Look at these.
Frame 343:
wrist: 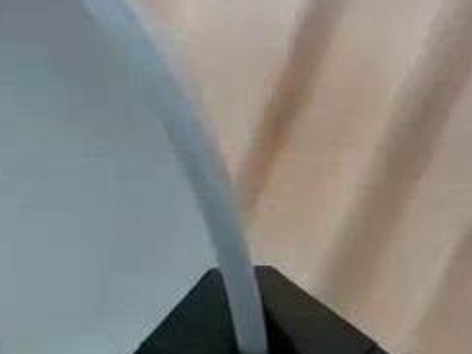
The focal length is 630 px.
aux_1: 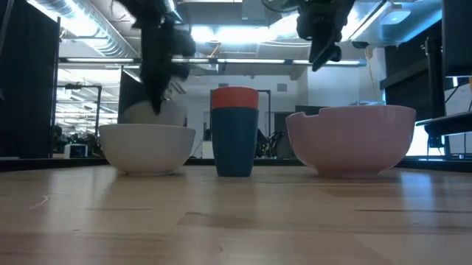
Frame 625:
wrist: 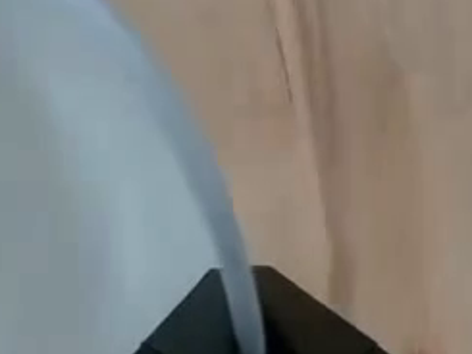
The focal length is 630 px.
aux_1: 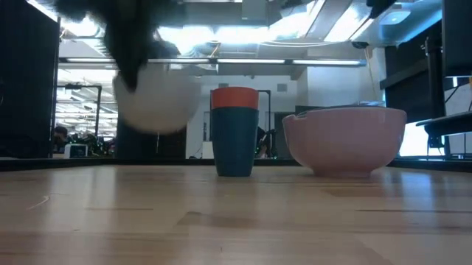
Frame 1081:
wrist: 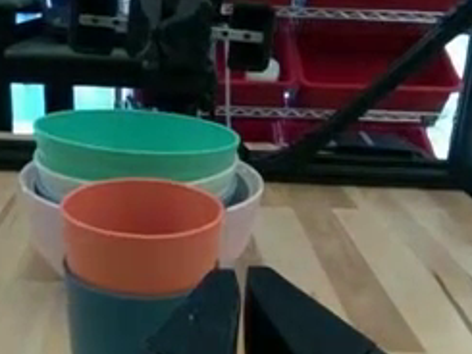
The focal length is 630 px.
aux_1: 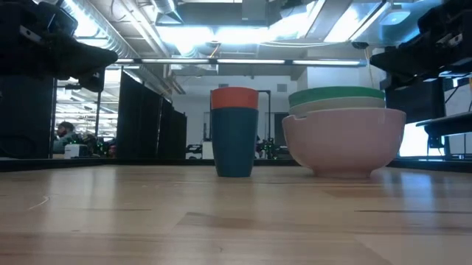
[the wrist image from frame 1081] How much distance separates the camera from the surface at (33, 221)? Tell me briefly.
Roughly 42.4 cm from the viewpoint.
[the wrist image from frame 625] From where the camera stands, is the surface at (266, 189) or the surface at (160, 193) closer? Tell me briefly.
The surface at (160, 193), I think.
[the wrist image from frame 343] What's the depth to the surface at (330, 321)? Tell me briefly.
Roughly 8.3 cm.
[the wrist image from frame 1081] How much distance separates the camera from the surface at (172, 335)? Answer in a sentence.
The depth is 7.5 cm.
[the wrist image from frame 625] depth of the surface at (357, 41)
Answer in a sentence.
The depth is 25.6 cm.
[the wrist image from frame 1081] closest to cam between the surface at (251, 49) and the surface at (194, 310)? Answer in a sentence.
Pretty sure it's the surface at (194, 310).
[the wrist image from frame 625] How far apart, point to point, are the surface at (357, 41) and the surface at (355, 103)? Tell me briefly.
Looks like 2.4 cm.
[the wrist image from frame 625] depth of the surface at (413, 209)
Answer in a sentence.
Its depth is about 26.9 cm.
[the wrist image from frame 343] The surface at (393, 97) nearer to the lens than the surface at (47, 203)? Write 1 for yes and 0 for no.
0
